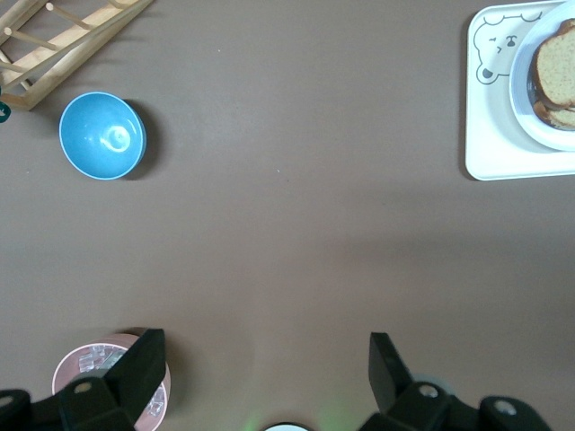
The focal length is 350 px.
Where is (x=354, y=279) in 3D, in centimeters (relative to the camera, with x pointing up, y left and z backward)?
(-10.8, -11.6, -62.7)

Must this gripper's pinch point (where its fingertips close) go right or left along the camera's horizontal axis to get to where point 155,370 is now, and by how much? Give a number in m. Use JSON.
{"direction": "left", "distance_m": 0.044}

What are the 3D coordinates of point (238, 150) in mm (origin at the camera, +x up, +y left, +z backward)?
(117, 87, -589)

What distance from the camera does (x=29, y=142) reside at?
0.594 meters

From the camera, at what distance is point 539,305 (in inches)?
24.69

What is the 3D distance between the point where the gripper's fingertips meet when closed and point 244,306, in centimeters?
49.4

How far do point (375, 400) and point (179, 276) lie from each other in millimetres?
446

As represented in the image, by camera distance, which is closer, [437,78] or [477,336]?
[437,78]

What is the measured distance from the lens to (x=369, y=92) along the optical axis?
0.566m

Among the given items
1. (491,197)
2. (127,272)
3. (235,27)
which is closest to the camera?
(235,27)

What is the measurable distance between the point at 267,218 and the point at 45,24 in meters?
0.477

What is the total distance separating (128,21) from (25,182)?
1.085 ft

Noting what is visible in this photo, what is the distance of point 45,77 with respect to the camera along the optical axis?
555 mm

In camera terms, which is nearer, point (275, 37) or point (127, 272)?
point (275, 37)

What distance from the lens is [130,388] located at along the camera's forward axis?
0.119 metres

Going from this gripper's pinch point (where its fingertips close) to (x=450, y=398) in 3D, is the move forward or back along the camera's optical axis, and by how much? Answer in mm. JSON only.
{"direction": "back", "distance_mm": 62}

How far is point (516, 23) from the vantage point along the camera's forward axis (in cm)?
54.0

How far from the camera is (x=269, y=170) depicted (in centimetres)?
59.4

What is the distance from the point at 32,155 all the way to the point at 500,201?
2.663ft

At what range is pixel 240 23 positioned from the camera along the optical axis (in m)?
0.551

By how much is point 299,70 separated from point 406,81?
174mm

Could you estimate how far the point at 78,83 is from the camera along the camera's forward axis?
1.880 feet

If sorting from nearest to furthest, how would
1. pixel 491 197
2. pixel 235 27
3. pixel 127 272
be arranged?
pixel 235 27 < pixel 491 197 < pixel 127 272

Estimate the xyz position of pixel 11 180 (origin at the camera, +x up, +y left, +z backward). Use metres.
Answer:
(0.069, 0.490, -0.607)

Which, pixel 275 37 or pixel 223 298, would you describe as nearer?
pixel 275 37

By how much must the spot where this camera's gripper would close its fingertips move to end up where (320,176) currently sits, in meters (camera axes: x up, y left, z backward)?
(0.135, -0.061, -0.429)

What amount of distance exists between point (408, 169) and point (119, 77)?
503 millimetres
